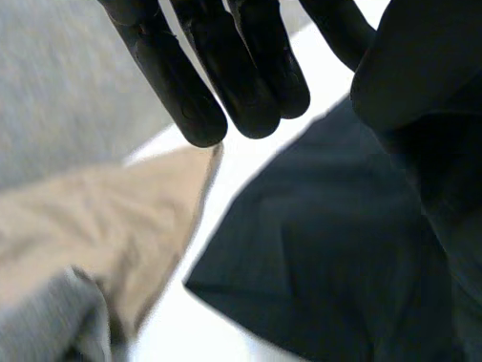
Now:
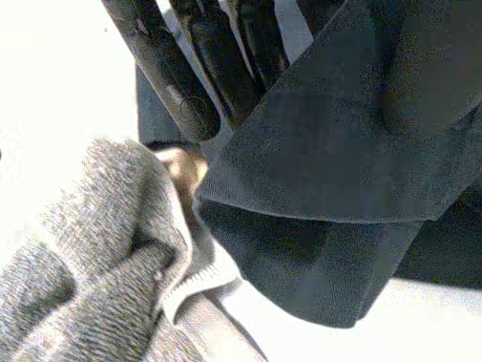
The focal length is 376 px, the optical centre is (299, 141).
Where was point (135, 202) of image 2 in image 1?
[73, 327]
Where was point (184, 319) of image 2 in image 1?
out of view
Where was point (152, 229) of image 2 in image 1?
[81, 346]
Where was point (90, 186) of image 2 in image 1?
[45, 314]
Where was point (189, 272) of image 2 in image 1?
out of view
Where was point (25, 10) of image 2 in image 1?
[9, 99]
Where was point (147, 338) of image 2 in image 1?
out of view
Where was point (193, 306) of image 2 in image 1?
out of view
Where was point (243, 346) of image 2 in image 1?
out of view
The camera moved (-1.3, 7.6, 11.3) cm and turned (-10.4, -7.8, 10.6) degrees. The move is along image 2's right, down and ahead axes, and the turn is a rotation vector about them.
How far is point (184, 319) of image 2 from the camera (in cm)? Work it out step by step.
In image 1: out of view, so can't triangulate
Estimated depth ~ 19.8 cm
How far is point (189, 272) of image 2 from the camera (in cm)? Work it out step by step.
In image 1: out of view, so can't triangulate
Estimated depth ~ 22.7 cm
